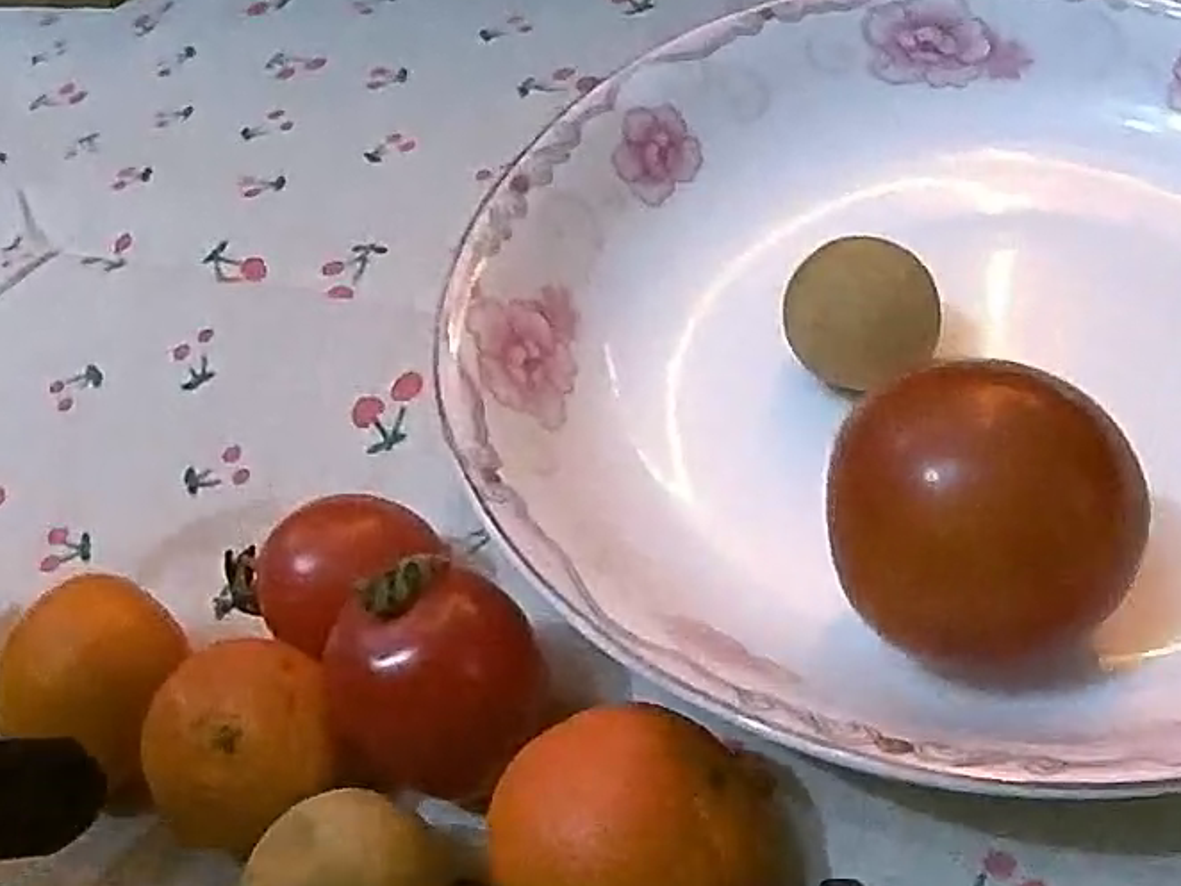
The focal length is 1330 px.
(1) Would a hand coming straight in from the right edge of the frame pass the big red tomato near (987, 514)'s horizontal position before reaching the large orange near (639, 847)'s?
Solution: yes
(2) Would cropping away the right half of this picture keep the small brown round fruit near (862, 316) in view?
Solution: no
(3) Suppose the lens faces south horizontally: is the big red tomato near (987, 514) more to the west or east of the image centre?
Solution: west
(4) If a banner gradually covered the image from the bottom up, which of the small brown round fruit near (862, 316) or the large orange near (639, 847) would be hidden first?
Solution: the large orange
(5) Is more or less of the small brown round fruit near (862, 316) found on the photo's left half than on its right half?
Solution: less
